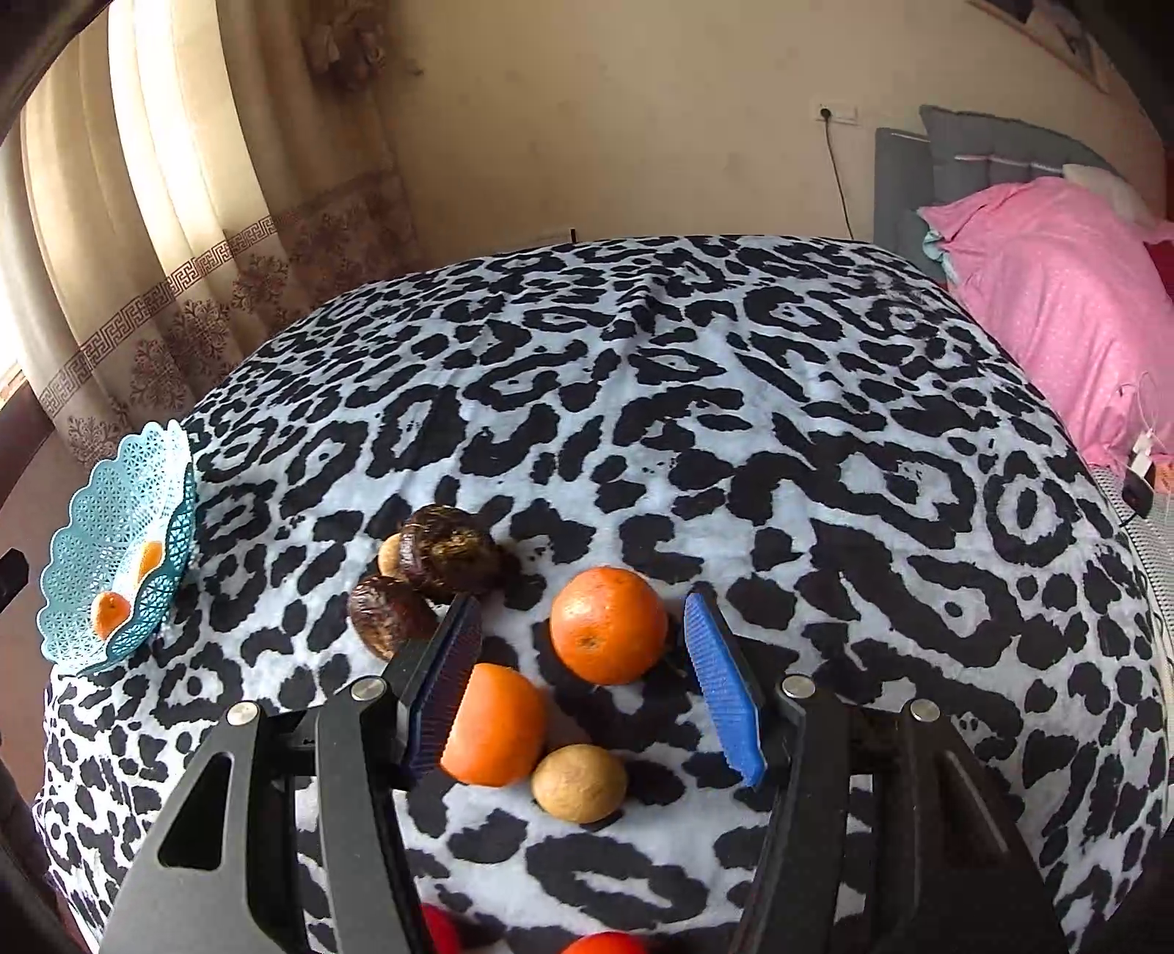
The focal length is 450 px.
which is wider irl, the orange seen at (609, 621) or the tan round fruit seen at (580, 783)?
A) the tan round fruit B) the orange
B
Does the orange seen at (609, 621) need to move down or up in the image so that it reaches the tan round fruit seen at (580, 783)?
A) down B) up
A
